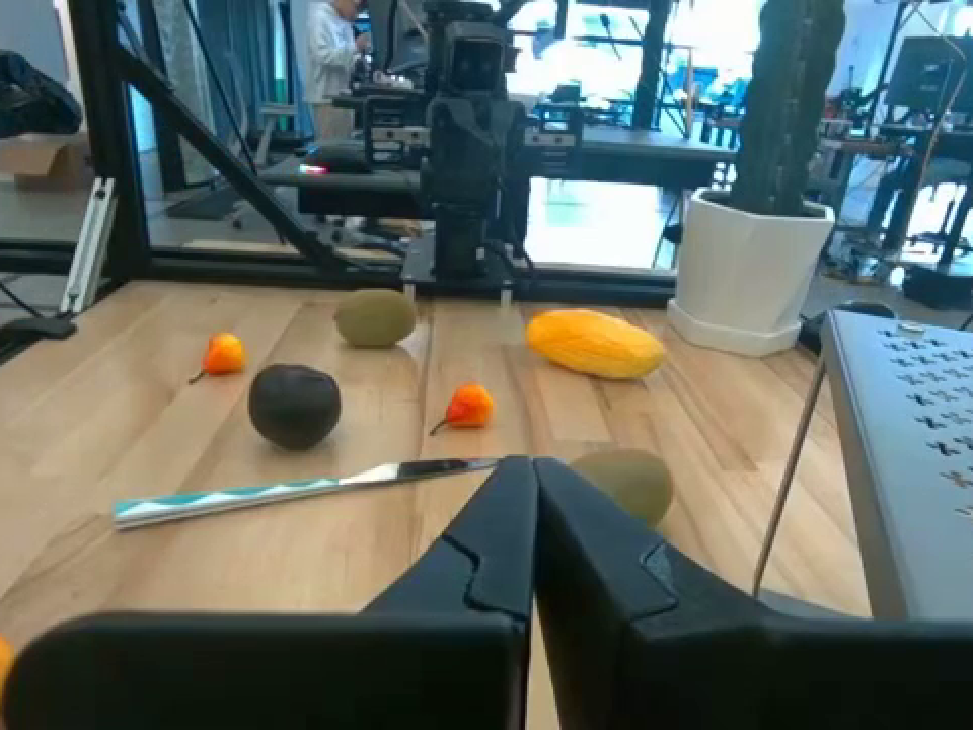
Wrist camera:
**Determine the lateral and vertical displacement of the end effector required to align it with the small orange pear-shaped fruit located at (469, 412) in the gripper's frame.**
left 0.019 metres and down 0.137 metres

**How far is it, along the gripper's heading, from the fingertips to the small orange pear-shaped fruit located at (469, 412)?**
0.331 metres

